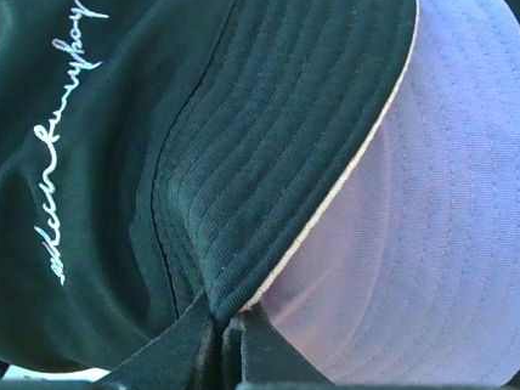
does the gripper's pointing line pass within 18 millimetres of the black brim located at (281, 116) no
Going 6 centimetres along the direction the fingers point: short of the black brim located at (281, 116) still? no
